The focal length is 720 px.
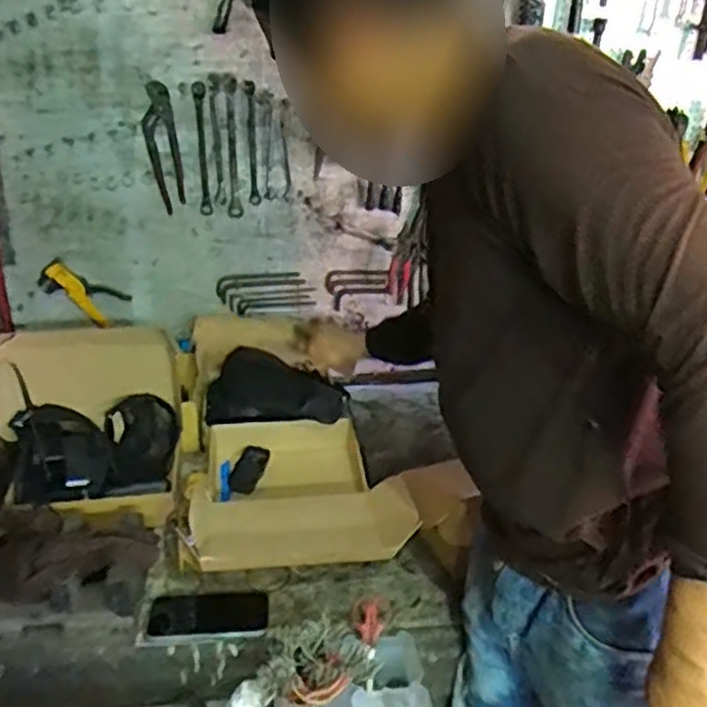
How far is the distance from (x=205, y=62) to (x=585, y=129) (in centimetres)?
90.3

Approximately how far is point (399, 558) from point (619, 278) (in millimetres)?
751

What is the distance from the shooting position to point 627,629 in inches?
28.34

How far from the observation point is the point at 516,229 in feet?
1.989

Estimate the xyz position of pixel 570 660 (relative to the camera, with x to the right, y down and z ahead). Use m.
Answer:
(0.230, 0.325, 0.766)

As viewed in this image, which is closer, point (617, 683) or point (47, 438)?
point (617, 683)

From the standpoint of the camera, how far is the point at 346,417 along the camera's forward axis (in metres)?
1.373

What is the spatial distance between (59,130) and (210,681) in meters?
0.973

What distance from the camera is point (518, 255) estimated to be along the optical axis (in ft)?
2.037

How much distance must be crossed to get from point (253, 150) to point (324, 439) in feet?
1.815

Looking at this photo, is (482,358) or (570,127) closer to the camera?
(570,127)

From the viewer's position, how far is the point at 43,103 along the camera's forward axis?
4.159 feet

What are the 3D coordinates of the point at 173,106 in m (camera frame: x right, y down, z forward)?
(-0.321, -0.440, 1.289)

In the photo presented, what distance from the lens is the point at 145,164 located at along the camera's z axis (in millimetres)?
1326

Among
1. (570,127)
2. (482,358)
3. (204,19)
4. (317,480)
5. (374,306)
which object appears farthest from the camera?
(374,306)

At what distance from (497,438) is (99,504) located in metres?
0.734

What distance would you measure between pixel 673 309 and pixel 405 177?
385 millimetres

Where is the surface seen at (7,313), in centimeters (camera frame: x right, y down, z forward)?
(-70.9, -8.2, 148.5)

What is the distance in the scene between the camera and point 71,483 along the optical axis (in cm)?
124.0

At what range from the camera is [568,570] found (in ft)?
2.483

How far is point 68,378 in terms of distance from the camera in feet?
4.172

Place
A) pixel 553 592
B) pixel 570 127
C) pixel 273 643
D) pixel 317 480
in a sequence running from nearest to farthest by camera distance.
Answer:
pixel 570 127, pixel 553 592, pixel 273 643, pixel 317 480

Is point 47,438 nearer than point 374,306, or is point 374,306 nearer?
point 47,438
